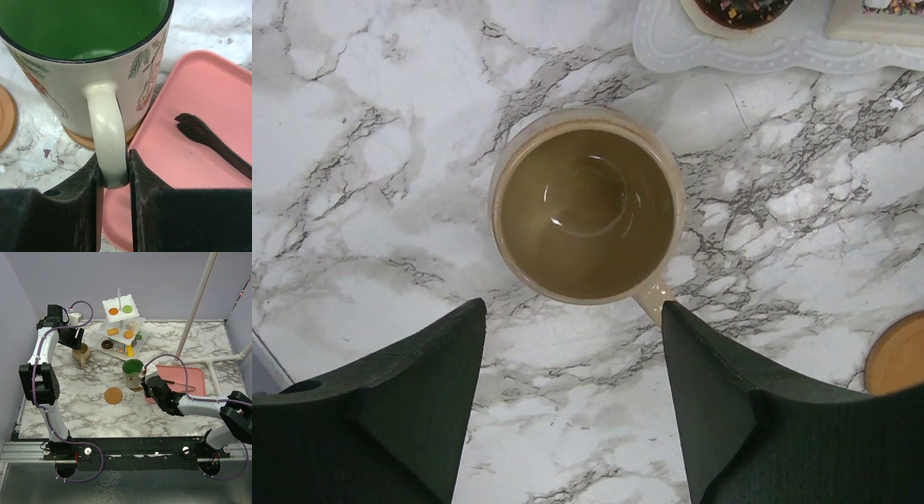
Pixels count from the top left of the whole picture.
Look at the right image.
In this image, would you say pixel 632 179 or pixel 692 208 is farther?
pixel 692 208

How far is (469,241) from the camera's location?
10.98 inches

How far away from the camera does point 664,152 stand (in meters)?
0.19

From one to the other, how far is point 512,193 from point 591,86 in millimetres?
103

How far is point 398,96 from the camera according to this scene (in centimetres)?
25.4

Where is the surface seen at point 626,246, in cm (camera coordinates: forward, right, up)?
(24.3, 2.0, 0.6)

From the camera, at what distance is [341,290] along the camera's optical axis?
0.29 metres

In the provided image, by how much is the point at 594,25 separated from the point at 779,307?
225 millimetres

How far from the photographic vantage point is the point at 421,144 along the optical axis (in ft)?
0.86

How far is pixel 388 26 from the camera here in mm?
243

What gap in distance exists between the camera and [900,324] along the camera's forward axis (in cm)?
29.7

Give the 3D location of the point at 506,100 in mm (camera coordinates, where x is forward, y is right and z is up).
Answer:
(256, -53, 97)

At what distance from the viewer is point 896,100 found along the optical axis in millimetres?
259

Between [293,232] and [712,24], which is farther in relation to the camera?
[293,232]

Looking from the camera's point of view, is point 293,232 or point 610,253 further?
point 293,232

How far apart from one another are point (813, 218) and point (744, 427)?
249 millimetres
